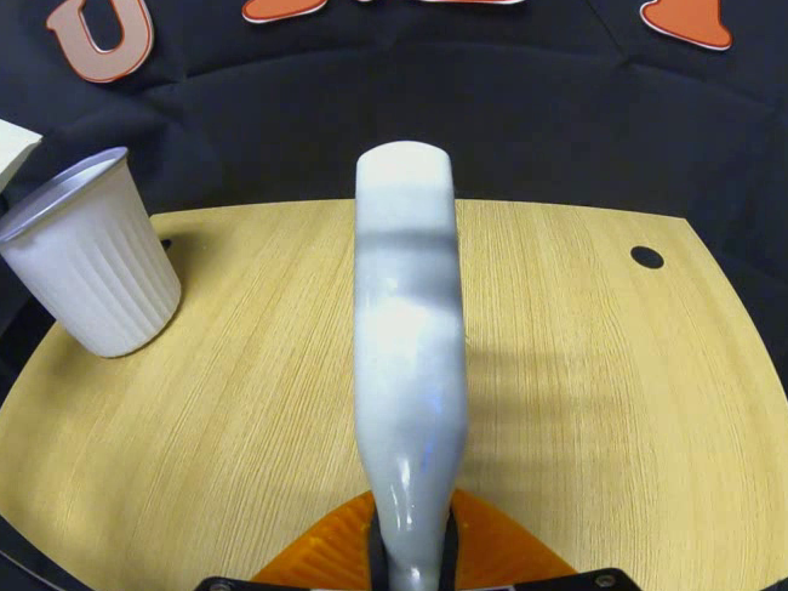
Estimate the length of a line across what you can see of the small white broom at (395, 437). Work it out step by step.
Physical size ≈ 3.4 cm
Opposite edges: (356, 439), (465, 435)
Apparent size = sqrt((465 - 356)^2 + (439 - 435)^2) = 109 px
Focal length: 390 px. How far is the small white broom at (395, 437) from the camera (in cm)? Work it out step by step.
Depth = focal length * physical size / apparent size = 390 * 3.4 / 109 = 12.2 cm
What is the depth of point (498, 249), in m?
0.457
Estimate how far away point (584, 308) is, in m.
0.375
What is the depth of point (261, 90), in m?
0.437
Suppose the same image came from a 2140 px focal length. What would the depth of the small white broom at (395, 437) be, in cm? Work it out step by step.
Depth = focal length * physical size / apparent size = 2140 * 3.4 / 109 = 66.8 cm
